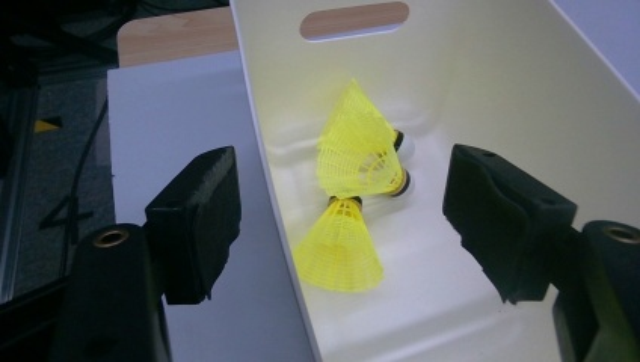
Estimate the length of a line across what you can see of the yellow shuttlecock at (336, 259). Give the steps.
Physical size: about 6.3 cm
Opposite edges: (321, 214), (347, 292)
Apparent size = sqrt((347 - 321)^2 + (292 - 214)^2) = 82 px
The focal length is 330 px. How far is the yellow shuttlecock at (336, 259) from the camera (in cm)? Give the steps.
Distance = focal length * physical size / apparent size = 330 * 6.3 / 82 = 25.4 cm
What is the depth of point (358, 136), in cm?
26.1
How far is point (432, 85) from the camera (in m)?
0.296
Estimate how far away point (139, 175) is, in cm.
28.0
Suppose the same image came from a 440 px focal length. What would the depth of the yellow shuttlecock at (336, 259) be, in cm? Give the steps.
Distance = focal length * physical size / apparent size = 440 * 6.3 / 82 = 33.8 cm
